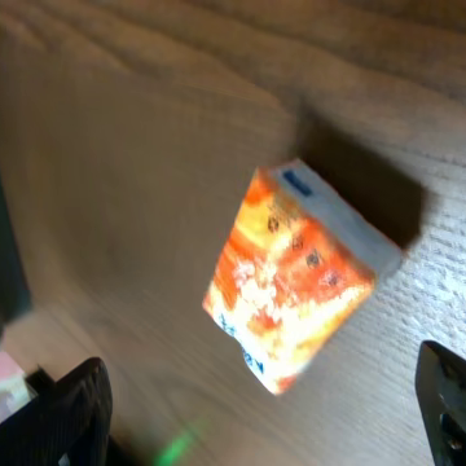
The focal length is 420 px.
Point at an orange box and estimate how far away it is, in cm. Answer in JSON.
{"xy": [304, 260], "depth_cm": 12.3}
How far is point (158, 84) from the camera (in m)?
0.184
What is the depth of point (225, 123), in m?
0.167
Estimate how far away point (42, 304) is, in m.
0.407
